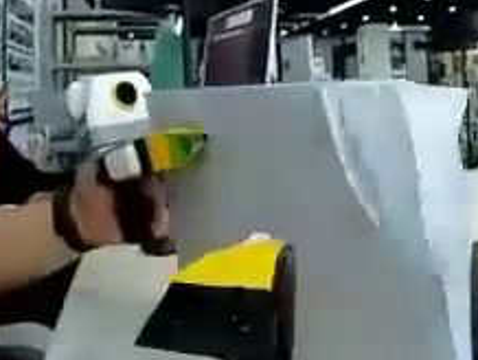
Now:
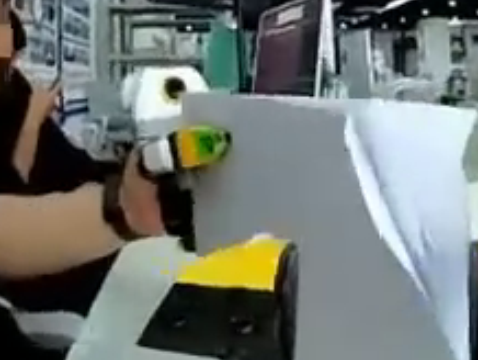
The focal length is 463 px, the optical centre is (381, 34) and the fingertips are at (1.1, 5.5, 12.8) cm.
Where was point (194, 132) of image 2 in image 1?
[168, 135]
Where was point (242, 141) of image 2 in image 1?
[219, 141]
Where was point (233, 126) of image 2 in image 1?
[209, 125]
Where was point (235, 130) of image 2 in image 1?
[212, 129]
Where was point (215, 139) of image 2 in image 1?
[193, 140]
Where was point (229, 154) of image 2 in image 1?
[205, 155]
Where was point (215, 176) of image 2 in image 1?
[192, 179]
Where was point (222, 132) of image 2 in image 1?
[200, 132]
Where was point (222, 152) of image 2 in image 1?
[198, 153]
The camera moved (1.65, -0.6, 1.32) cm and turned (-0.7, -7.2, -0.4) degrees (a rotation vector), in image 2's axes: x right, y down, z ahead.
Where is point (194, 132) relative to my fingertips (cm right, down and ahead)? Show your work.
Match in image 1: (168, 135)
Lens distortion: too large to triangulate
Estimated depth ≈ 28.0 cm
Right of the camera ≈ -12.2 cm
Down from the camera ≈ 6.4 cm
Offset = (right, down, depth) − fingertips = (-12.2, 6.4, 28.0) − (1.1, 5.5, 12.8) = (-13.3, 0.9, 15.2) cm
Between the fingers? no
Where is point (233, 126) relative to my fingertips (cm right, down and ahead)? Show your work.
Match in image 1: (209, 125)
Lens distortion: too large to triangulate
Estimated depth ≈ 27.2 cm
Right of the camera ≈ -9.1 cm
Down from the camera ≈ 5.7 cm
Offset = (right, down, depth) − fingertips = (-9.1, 5.7, 27.2) − (1.1, 5.5, 12.8) = (-10.2, 0.2, 14.4) cm
Between the fingers? no
